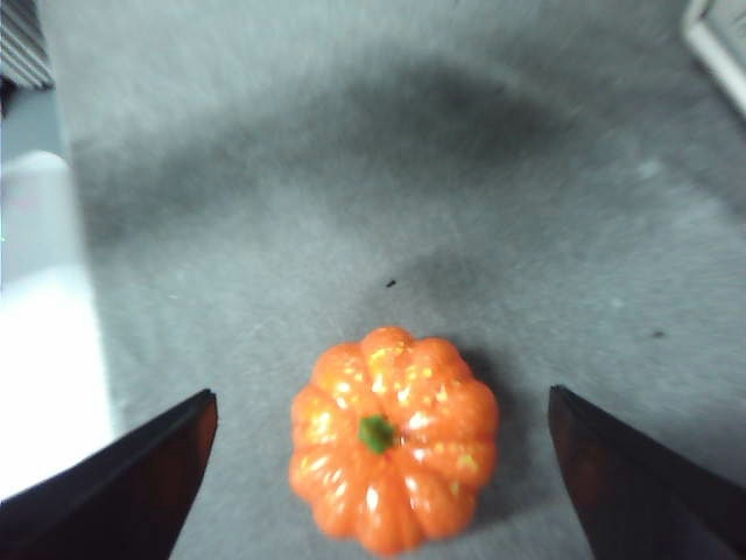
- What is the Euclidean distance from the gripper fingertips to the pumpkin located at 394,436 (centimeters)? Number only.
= 6.9
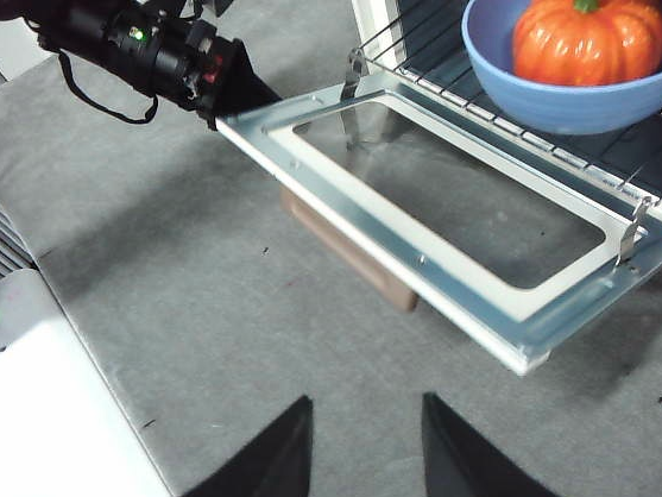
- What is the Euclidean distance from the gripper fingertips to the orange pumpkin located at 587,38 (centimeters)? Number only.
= 25.7
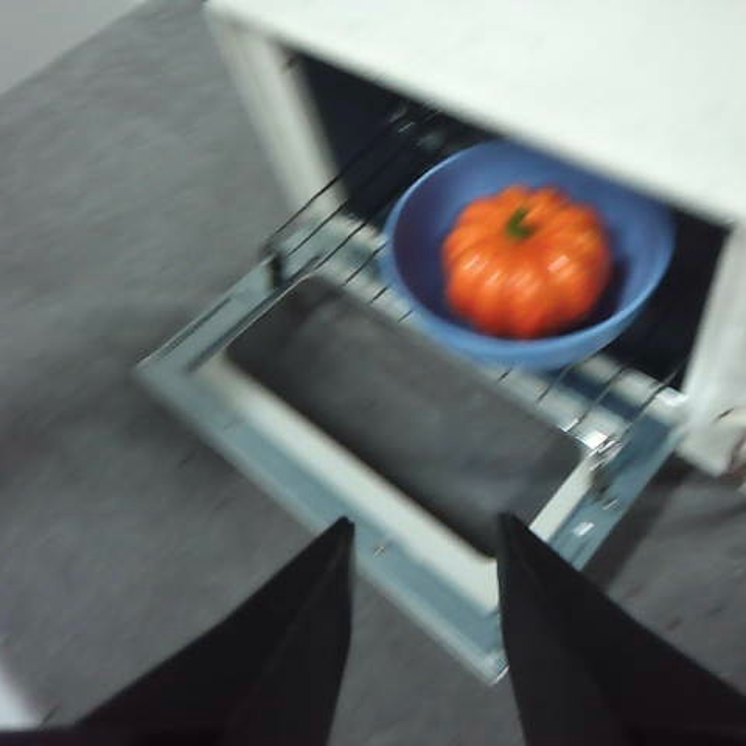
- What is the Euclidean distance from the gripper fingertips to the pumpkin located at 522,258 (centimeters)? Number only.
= 22.6
